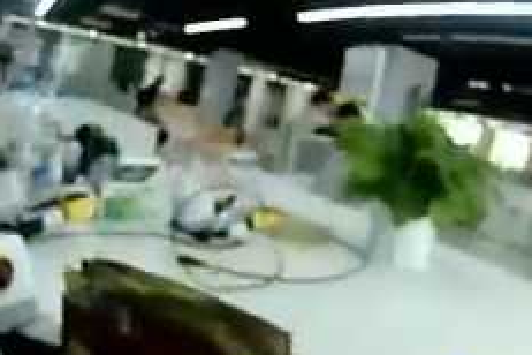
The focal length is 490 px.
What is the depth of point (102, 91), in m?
5.565
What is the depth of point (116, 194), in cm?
86.3
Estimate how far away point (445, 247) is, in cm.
132.4
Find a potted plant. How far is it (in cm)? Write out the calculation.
Pixel: (408, 167)
Opposite edges: (369, 123), (449, 224)
Apparent size = sqrt((449 - 369)^2 + (224 - 123)^2) = 129 px
True size: about 25.5 cm
Distance from the camera = focal length * true size / apparent size = 490 * 25.5 / 129 = 96.9 cm
